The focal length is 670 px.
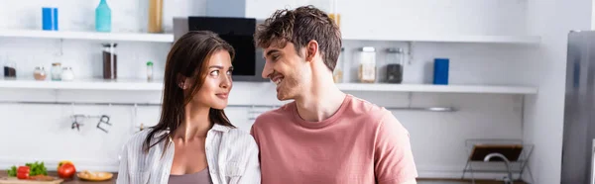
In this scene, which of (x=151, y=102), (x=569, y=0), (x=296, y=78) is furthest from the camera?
(x=151, y=102)

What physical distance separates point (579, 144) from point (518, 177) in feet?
3.52

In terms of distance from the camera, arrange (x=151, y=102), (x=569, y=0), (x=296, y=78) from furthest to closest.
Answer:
1. (x=151, y=102)
2. (x=569, y=0)
3. (x=296, y=78)

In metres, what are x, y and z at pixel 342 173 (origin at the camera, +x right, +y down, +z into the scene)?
(0.11, 0.20, 1.68)

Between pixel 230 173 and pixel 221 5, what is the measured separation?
210cm

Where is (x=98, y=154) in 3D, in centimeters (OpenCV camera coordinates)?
(-117, 37, 395)

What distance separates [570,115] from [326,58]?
183 centimetres

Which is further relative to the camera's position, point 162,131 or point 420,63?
point 420,63

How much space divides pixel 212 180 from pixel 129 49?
238cm

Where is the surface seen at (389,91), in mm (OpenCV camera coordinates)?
(548, -3, 4023)

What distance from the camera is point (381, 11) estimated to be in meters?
3.94

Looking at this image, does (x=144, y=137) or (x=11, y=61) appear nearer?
(x=144, y=137)

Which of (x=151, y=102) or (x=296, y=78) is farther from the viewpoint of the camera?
(x=151, y=102)

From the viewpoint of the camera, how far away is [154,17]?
3.74 m

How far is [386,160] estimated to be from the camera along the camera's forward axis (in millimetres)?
1668

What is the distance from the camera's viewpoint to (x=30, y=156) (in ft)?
12.9

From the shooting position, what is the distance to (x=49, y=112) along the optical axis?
392 cm

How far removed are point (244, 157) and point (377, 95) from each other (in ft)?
7.84

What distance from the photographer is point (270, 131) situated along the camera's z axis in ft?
5.89

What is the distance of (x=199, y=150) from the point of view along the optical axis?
5.74 ft

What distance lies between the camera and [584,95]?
3.00 m

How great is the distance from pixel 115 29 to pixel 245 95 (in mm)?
835

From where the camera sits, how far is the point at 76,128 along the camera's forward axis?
3930 mm
